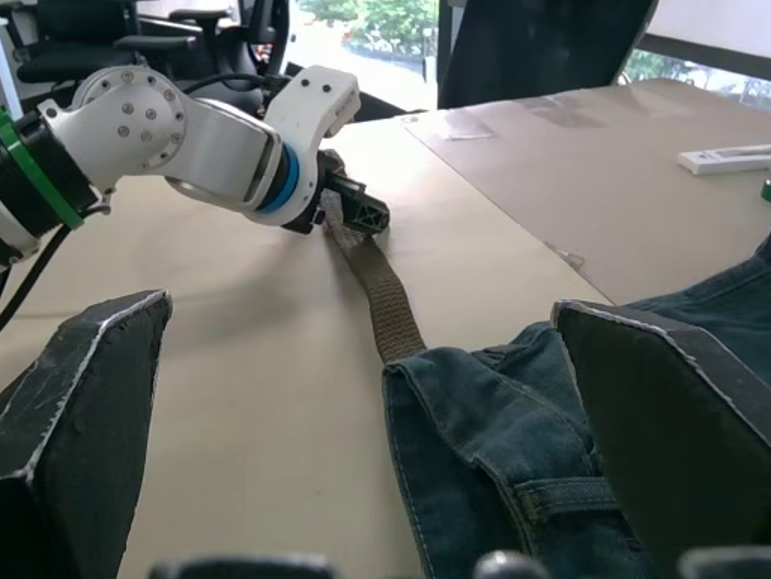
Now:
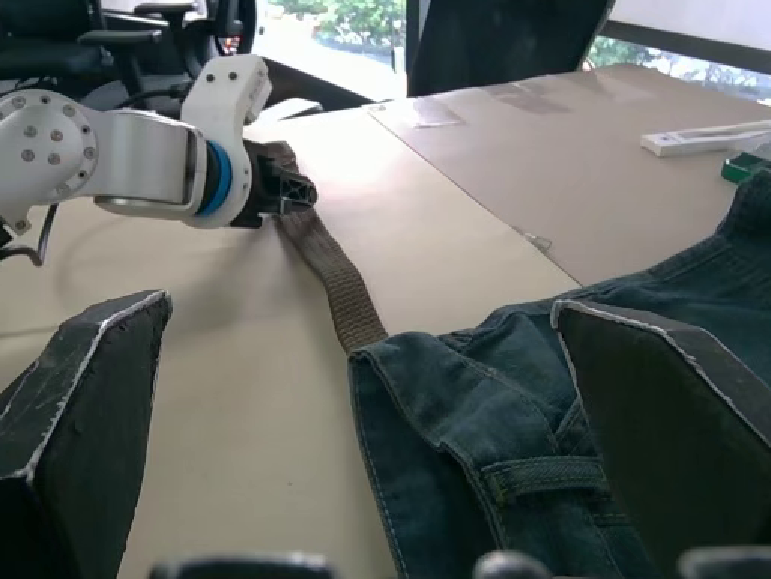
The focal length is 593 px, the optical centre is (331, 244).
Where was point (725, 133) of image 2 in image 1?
[765, 152]
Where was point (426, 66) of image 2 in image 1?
[457, 77]
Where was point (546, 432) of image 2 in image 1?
[580, 452]
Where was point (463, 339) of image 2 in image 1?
[496, 356]
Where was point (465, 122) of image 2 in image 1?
[497, 135]
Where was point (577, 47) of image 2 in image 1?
[613, 60]
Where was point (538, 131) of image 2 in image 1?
[572, 146]
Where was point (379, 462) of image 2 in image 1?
[412, 475]
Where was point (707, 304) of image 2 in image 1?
[744, 328]
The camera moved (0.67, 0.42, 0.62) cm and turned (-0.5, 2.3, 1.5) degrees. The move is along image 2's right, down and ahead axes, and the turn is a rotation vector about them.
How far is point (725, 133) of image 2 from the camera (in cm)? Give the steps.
In image 1: (765, 152)
Lens distortion: small
Without the rotation = (765, 152) rotated by (0.5, -2.3, -1.5) degrees = (728, 139)
Disparity in y = 139 - 133 = 6 px, too small to triangulate
Depth by eye ≈ 57.8 cm
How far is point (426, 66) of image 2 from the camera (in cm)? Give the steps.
In image 1: (457, 77)
Lens distortion: small
Without the rotation = (457, 77) rotated by (0.5, -2.3, -1.5) degrees = (428, 70)
Disparity in y = 70 - 66 = 4 px, too small to triangulate
Depth by eye ≈ 121.1 cm
